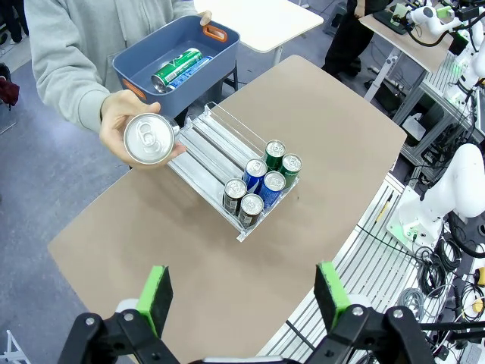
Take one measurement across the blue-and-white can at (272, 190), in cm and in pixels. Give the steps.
Physical span ≈ 4.4 cm
Opposite edges: (262, 185), (279, 194)
Apparent span = sqrt((279 - 262)^2 + (194 - 185)^2) = 19 px
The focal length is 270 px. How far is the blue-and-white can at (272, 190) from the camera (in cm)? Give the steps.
Depth = focal length * physical span / apparent span = 270 * 4.4 / 19 = 62.5 cm
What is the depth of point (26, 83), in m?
1.979
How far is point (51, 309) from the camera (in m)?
1.222
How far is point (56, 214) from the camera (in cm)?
149.7
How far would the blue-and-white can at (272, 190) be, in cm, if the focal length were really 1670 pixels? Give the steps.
Depth = focal length * physical span / apparent span = 1670 * 4.4 / 19 = 386.7 cm
